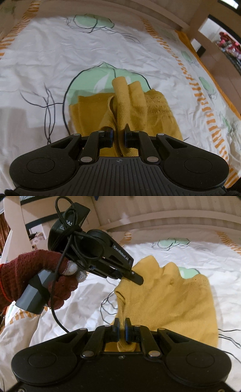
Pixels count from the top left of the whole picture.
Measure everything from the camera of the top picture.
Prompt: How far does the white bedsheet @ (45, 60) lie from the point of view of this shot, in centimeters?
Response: Close to 23.1 centimeters.

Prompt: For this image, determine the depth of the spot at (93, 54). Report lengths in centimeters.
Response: 30.5 centimeters, roughly.

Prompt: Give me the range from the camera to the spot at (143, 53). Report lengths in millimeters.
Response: Depth: 391 millimeters.

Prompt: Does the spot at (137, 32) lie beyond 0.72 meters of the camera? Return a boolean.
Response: false

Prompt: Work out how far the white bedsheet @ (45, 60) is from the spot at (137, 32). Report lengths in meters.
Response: They're about 0.481 meters apart.

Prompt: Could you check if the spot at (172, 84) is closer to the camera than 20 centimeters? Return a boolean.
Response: false

